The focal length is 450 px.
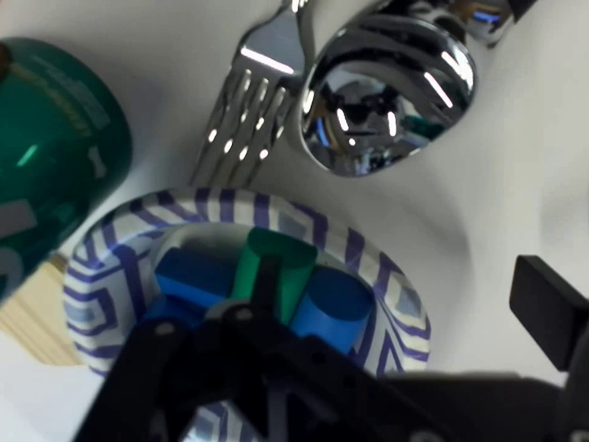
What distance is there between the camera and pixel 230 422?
22.5 cm

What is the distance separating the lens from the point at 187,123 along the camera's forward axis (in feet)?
0.587

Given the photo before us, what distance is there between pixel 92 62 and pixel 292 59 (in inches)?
3.04

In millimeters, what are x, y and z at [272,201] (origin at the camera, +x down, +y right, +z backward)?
(-7, -8, -153)

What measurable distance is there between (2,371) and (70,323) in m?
0.161

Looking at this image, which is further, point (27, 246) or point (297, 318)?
point (297, 318)

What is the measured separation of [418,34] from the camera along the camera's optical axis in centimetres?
12.2

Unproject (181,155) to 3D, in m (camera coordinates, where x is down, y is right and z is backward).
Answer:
(-0.027, -0.046, -0.188)

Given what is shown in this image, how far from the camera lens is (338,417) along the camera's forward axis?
0.077 metres

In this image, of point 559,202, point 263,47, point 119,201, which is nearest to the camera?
point 263,47

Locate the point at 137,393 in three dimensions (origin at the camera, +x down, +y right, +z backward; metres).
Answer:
(0.034, -0.031, -0.089)

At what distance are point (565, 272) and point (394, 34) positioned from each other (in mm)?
132

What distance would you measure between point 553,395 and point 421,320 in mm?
82

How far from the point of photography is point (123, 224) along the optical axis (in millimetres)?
162

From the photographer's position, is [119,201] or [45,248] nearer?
[45,248]

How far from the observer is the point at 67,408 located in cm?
31.9

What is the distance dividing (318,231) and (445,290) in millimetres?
84

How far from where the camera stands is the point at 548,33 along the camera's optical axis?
140 millimetres

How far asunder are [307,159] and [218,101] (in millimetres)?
40

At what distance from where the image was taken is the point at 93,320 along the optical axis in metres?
0.191

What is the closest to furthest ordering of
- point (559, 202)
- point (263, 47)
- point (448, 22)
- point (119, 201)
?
1. point (448, 22)
2. point (263, 47)
3. point (559, 202)
4. point (119, 201)

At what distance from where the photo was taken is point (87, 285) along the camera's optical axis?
0.178 m

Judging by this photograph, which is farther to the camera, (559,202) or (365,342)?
(365,342)
